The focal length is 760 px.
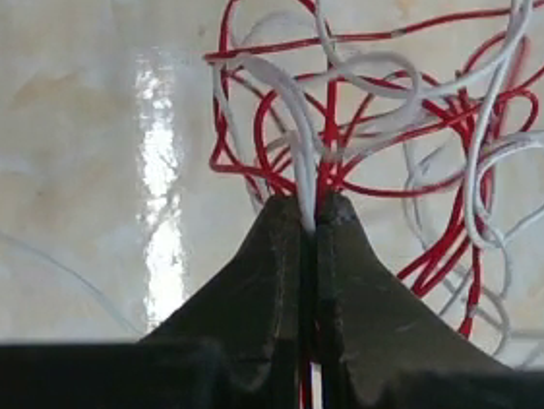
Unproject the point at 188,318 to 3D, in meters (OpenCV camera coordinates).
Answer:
(-0.009, 0.013, 0.089)

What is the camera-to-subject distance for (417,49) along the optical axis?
0.318 metres

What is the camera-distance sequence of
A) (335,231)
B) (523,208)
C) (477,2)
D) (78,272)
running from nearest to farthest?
(335,231) < (78,272) < (477,2) < (523,208)

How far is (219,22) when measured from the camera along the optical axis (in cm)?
27.1

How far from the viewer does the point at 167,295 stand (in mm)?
274

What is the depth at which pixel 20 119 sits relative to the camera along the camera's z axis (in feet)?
0.790

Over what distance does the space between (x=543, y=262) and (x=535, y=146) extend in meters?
0.059

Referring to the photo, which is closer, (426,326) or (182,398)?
(182,398)

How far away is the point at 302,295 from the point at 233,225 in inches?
7.40

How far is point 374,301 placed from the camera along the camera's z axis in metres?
0.093

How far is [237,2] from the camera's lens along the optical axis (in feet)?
0.896

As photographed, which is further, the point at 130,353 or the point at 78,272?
the point at 78,272

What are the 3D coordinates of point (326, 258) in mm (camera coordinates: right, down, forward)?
(8, 8, 109)

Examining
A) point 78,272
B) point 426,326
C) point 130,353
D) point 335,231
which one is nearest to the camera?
point 130,353

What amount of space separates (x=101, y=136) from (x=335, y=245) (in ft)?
0.516

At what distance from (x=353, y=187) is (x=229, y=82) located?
71 millimetres

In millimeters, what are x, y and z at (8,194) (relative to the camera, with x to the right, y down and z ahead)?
(-82, -3, 242)

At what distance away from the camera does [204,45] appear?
0.882 ft

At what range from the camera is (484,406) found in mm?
33

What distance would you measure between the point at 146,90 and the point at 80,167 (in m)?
0.034

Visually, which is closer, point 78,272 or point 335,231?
point 335,231

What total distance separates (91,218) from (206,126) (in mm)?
51

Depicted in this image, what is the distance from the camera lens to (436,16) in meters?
0.322
